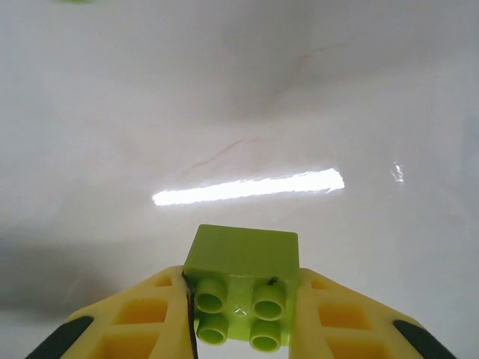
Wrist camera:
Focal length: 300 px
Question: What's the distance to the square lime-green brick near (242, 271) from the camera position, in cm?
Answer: 8.1cm

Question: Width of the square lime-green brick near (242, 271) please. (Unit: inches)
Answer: 1.1in

